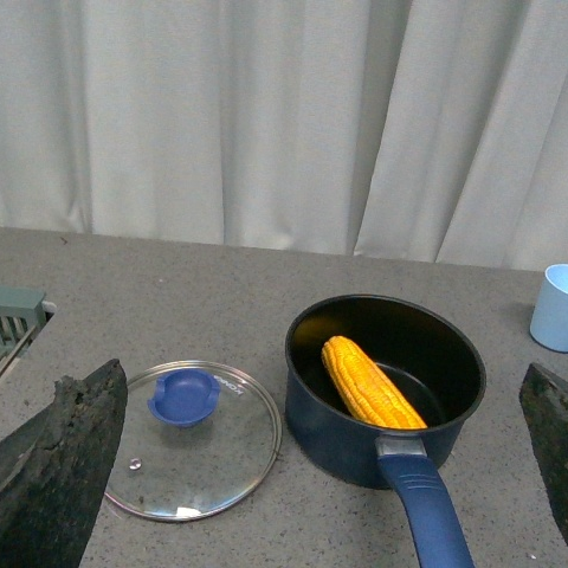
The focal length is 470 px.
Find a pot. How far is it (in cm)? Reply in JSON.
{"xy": [425, 355], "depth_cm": 47.3}
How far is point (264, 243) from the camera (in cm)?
72.3
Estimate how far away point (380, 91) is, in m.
0.59
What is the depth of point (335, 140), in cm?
61.2
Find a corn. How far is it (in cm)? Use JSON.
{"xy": [369, 395], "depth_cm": 39.3}
